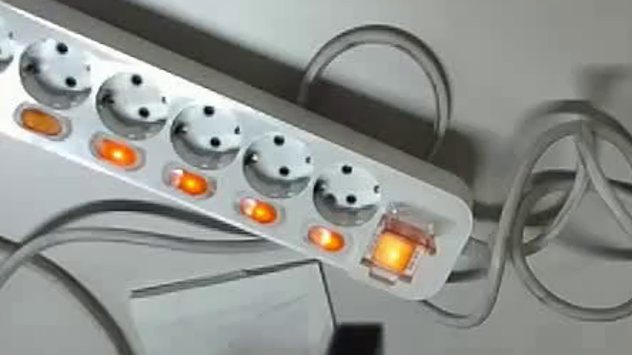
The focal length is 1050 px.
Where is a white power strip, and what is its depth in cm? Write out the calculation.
Position in the image: (33, 69)
Opposite edges: (164, 198), (217, 72)
Span in pixels = sqrt((217 - 164)^2 + (198 - 72)^2) = 137 px
Real span: about 7.8 cm
Depth = focal length * real span / span in pixels = 1050 * 7.8 / 137 = 59.8 cm
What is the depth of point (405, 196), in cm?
59.9
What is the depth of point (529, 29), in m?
0.611
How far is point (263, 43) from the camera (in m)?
0.602
